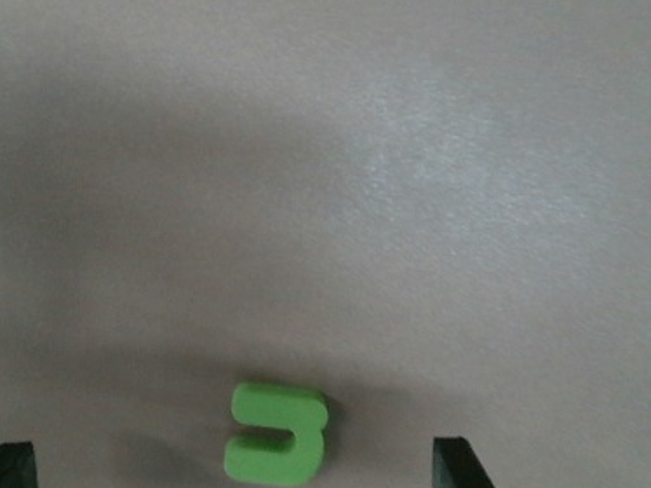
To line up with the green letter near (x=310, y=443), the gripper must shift right.
